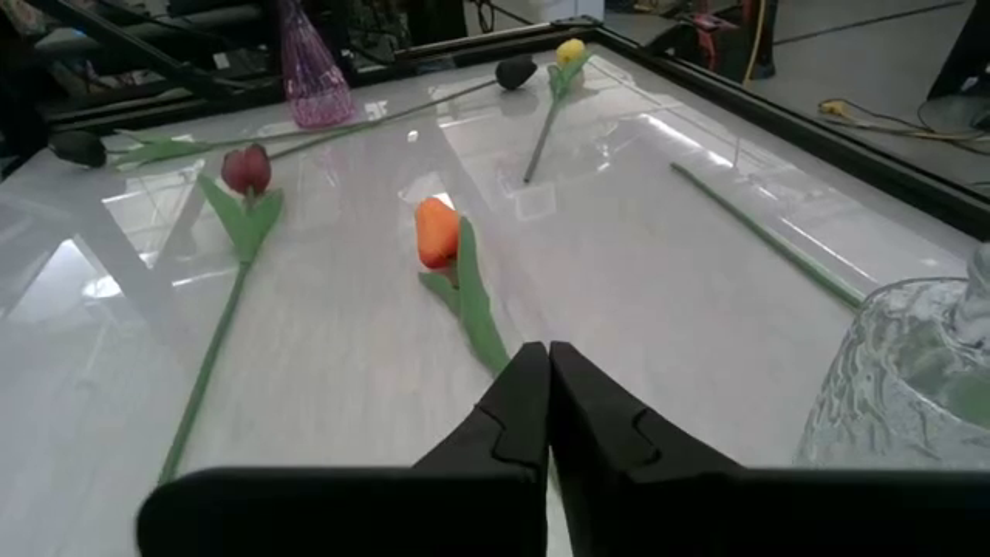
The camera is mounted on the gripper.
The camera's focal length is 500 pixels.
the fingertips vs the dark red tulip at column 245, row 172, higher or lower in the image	lower
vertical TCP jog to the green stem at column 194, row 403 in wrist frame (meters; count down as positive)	0.092
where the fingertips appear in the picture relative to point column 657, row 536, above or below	above
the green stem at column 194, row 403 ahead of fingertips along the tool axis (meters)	0.118
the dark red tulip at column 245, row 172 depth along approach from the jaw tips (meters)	0.336
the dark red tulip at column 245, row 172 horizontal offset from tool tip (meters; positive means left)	0.232
